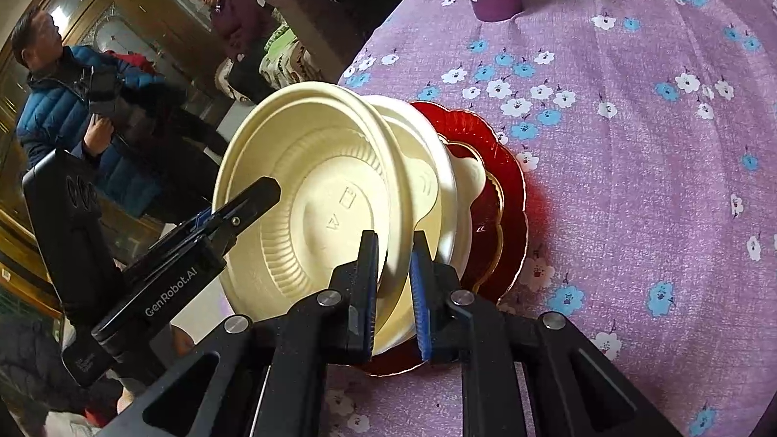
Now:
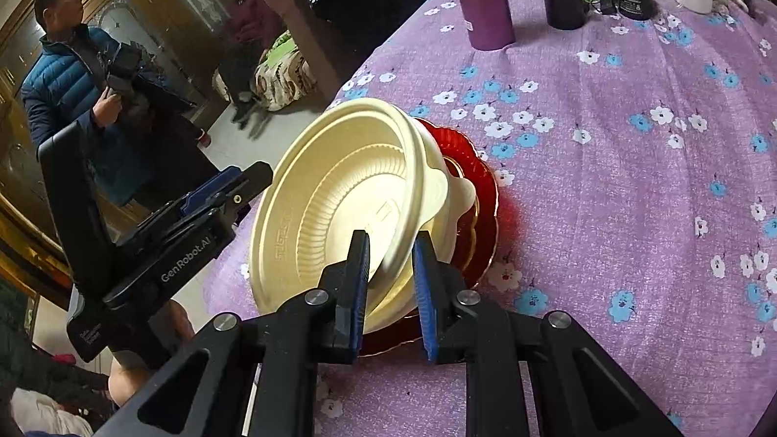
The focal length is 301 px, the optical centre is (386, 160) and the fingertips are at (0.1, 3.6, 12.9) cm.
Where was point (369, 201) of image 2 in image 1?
[374, 199]
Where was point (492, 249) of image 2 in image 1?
[524, 244]
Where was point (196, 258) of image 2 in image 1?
[182, 290]
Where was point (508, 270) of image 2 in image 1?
[540, 266]
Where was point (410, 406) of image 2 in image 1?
[440, 418]
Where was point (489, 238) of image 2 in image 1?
[518, 233]
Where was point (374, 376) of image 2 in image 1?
[401, 388]
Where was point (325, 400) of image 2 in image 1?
[351, 415]
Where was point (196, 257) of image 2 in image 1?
[182, 289]
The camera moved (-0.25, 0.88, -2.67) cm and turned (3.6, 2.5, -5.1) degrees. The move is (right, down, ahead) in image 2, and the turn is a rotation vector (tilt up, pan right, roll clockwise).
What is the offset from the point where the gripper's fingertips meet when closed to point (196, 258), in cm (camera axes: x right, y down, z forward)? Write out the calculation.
In image 1: (182, 290)
Lens distortion: too large to triangulate
Depth by eye ≈ 12.0 cm
Right of the camera ≈ -9.3 cm
Down from the camera ≈ 4.8 cm
From the fingertips = (right, down, depth) - fingertips = (-9.3, 4.8, 12.0) - (0.1, 3.6, 12.9) = (-9.4, 1.2, -0.9) cm
Between the fingers? no
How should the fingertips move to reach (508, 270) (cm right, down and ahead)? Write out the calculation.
In image 1: (540, 266)
Lens distortion: too large to triangulate
Depth by eye ≈ 20.2 cm
Right of the camera ≈ 9.2 cm
Down from the camera ≈ 8.3 cm
From the fingertips = (right, down, depth) - fingertips = (9.2, 8.3, 20.2) - (0.1, 3.6, 12.9) = (9.1, 4.7, 7.3) cm
Between the fingers? no
